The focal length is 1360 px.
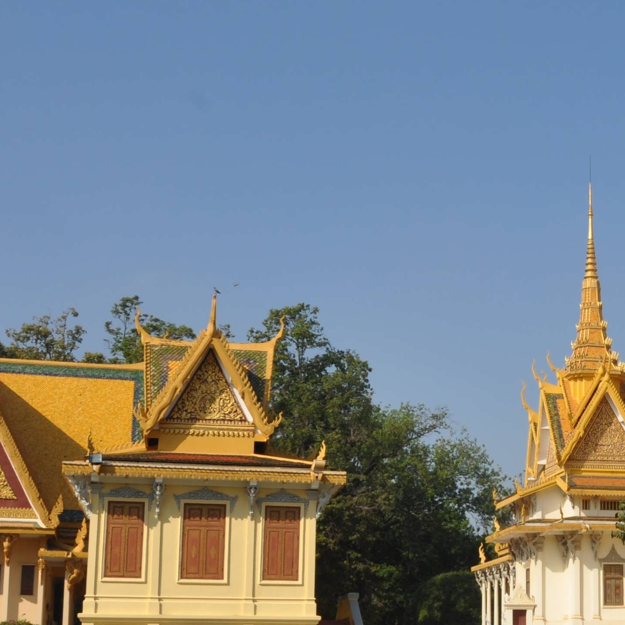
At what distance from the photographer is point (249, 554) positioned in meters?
33.0

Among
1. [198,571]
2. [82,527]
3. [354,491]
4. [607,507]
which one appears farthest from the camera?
[354,491]

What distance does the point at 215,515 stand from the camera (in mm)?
33181

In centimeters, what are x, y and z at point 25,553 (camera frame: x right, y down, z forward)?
(-819, 690, 3943)

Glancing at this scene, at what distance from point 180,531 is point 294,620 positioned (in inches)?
138

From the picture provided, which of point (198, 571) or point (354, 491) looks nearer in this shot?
point (198, 571)

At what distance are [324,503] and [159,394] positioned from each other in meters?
5.12

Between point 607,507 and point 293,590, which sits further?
point 607,507

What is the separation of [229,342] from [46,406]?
723 centimetres

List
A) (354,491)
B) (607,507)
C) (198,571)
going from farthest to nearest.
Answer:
(354,491) → (607,507) → (198,571)

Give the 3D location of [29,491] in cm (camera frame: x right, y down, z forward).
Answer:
(-797, 508, 3902)

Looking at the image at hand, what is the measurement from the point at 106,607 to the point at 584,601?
73.1ft

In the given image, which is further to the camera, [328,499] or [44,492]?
[44,492]

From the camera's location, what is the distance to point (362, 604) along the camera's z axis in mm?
57585

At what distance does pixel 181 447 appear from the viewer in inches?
1371

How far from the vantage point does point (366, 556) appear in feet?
192

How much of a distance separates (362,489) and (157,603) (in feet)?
92.9

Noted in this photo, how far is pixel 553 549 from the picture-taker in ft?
164

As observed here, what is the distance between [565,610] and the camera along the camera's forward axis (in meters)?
48.9

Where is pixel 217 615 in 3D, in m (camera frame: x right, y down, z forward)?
(-2.26, 7.23, 32.48)

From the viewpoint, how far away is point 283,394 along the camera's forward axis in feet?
199

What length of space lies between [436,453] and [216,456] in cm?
4041

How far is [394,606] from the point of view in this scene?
60757 millimetres
